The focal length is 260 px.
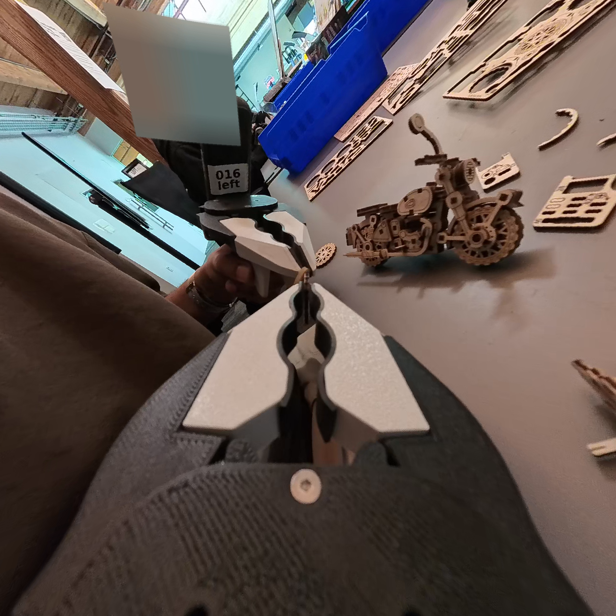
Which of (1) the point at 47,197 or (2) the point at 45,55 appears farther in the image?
(1) the point at 47,197

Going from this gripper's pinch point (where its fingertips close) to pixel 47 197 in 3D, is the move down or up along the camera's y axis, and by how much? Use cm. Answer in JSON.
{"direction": "up", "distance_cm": 139.0}

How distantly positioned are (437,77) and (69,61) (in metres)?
1.954

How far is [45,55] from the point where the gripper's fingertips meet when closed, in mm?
2183

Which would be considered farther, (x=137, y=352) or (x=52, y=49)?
(x=52, y=49)

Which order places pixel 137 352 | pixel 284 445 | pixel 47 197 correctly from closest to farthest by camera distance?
pixel 284 445 → pixel 137 352 → pixel 47 197

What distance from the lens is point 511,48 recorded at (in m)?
0.259

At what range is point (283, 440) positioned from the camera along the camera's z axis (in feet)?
0.594

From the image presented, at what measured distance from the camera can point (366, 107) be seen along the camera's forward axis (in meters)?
0.510

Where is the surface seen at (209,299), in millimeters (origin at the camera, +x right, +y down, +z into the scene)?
(-124, -10, 328)

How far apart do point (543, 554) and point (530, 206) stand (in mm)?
184

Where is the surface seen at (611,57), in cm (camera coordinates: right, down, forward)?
(21.0, -17.4, 17.9)

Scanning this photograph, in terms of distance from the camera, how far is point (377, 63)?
20.56 inches

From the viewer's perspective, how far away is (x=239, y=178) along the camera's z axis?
0.868 feet

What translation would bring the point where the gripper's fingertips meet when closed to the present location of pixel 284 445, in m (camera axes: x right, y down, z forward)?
(-0.016, 0.110, 0.027)

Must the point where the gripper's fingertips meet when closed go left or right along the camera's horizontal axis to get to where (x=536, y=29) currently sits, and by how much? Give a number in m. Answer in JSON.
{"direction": "right", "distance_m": 0.221}

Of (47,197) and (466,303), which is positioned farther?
(47,197)

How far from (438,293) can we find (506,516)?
5.52 inches

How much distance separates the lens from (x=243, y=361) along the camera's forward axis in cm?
8.3

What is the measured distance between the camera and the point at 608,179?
0.441ft

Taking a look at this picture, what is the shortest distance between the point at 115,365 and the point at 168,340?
0.159ft

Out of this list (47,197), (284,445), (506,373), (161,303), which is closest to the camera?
(506,373)

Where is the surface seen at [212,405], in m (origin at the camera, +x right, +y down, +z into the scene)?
(-0.026, 0.026, 0.069)

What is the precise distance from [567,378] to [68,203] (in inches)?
195.25

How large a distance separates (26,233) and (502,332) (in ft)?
1.148

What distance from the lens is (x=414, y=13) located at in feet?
2.235

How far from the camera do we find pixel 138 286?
0.262m
